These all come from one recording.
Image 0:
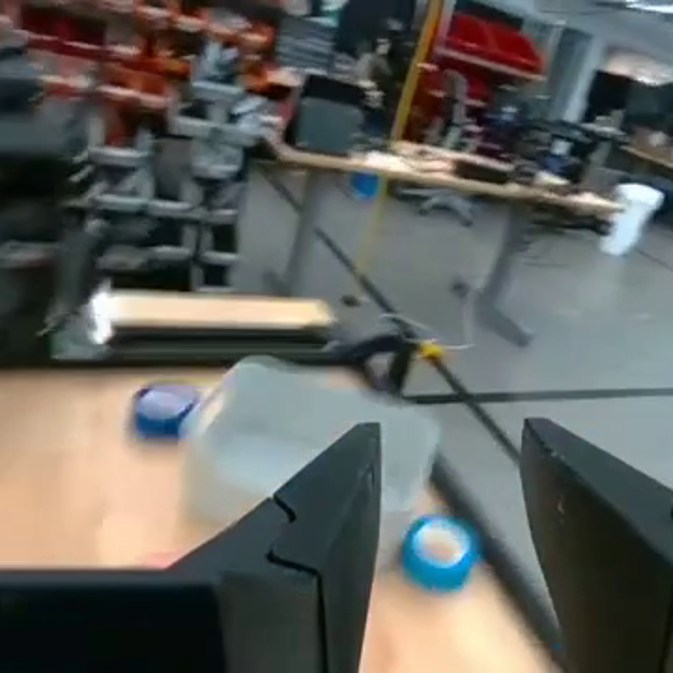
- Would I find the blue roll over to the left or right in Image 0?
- Right.
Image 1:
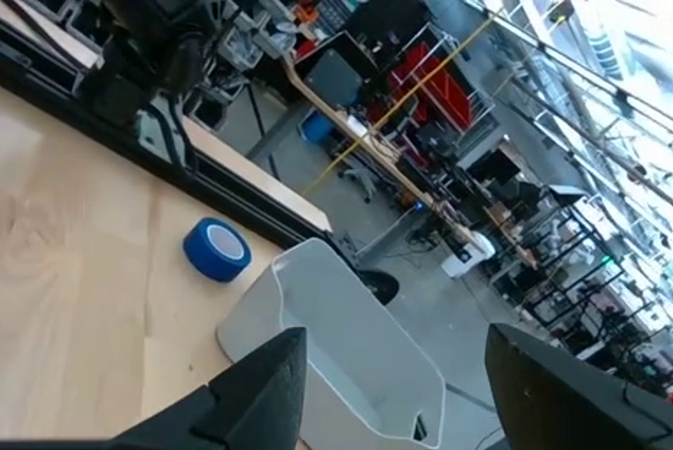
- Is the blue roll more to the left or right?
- Left.
